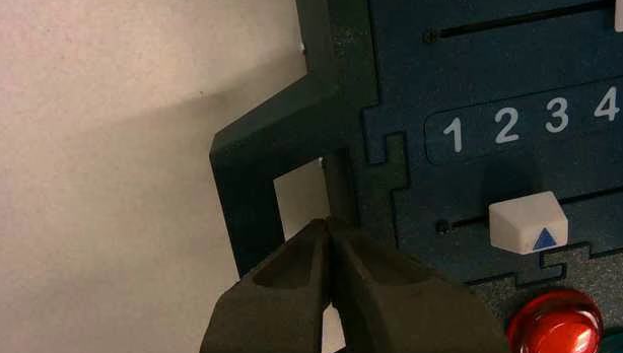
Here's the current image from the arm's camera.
3D distance between the point at x=355, y=157 and the point at x=560, y=4 (millimeters) ... 60
real distance the point at x=280, y=151 to the point at x=279, y=122 (millimeters) ... 7
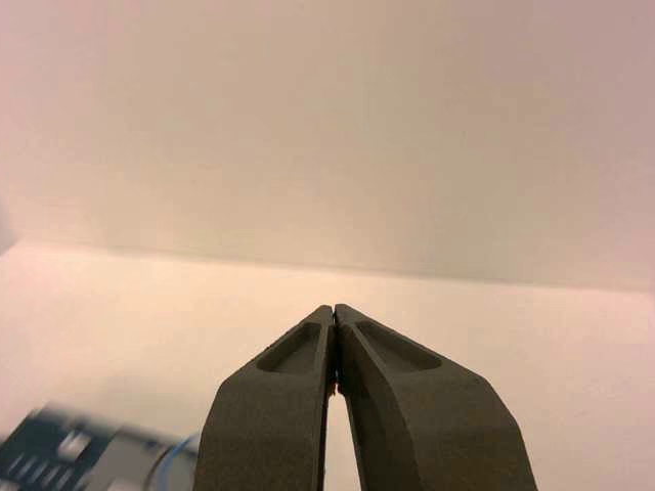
3D distance between the point at x=78, y=70 and the point at x=585, y=434 (millimeters) ... 783
real distance the point at x=77, y=323 to the point at x=428, y=63 (millimeters) ... 642
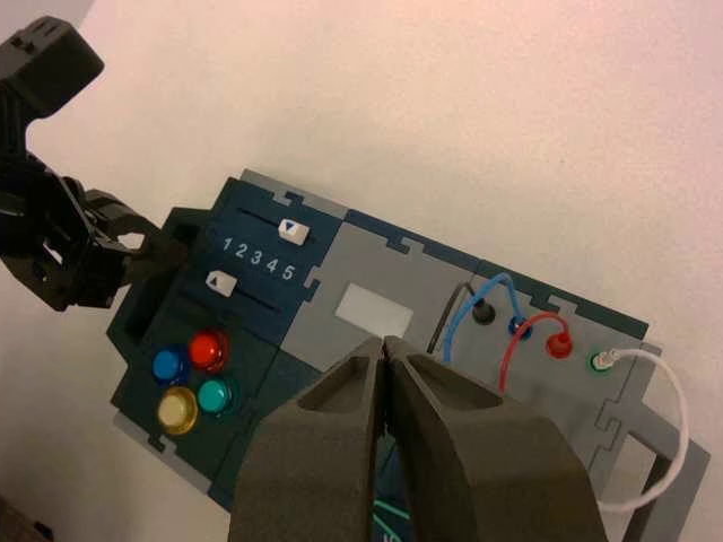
3D distance between the point at x=173, y=332 and the point at x=341, y=145 (millimeters) ... 233
real distance the point at x=253, y=174 to the point at x=477, y=363 (millimeters) ... 219
